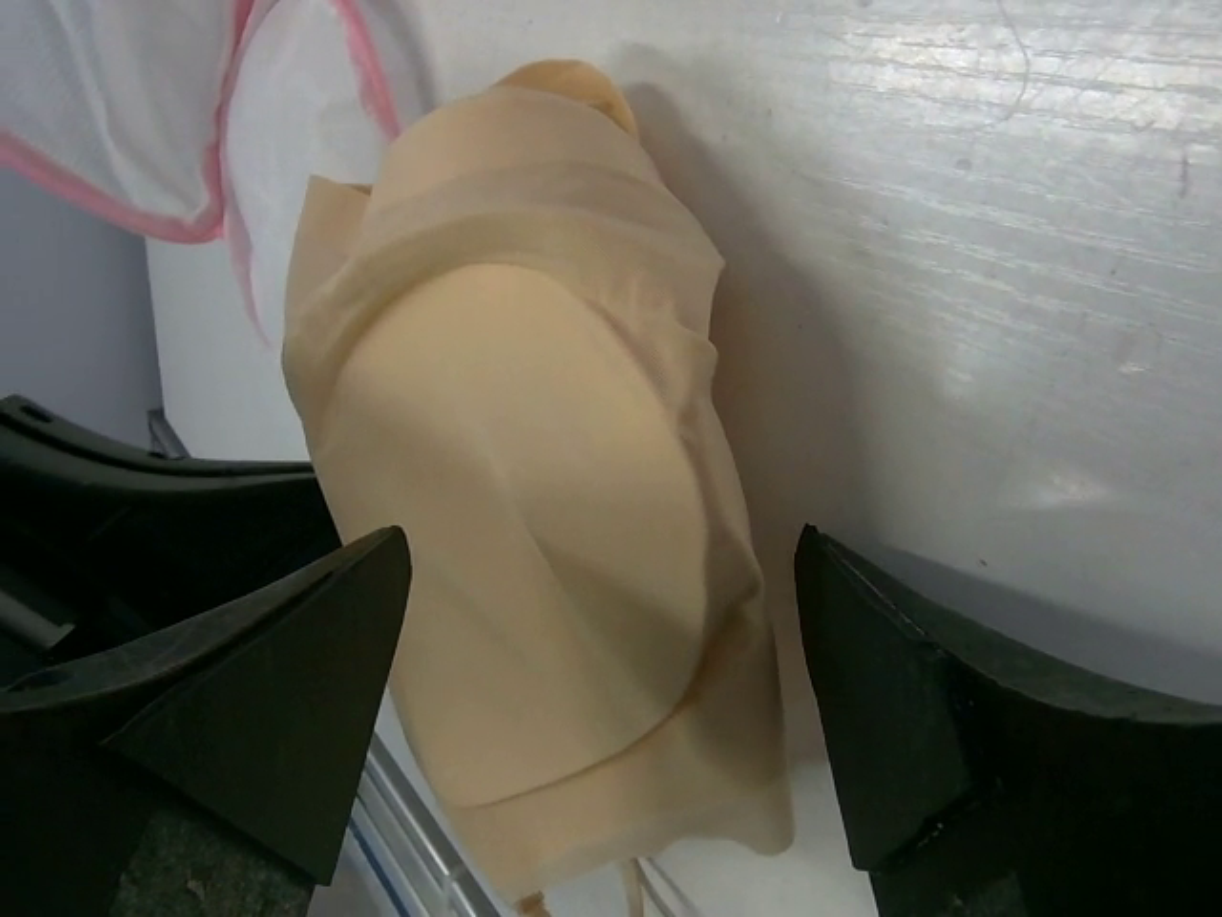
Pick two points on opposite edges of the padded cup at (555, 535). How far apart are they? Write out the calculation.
Actual size ≈ 15.6 cm
Endpoints: (451, 103), (633, 859)
Size in the image = sqrt((633 - 451)^2 + (859 - 103)^2) = 778 px
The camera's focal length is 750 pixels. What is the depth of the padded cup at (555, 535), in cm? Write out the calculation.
Distance from the camera = focal length * actual size / size in the image = 750 * 15.6 / 778 = 15.0 cm
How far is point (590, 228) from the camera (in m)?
0.12
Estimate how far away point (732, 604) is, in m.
0.13
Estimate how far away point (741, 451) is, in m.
0.16
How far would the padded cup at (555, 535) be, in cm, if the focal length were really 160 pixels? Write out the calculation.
Distance from the camera = focal length * actual size / size in the image = 160 * 15.6 / 778 = 3.2 cm
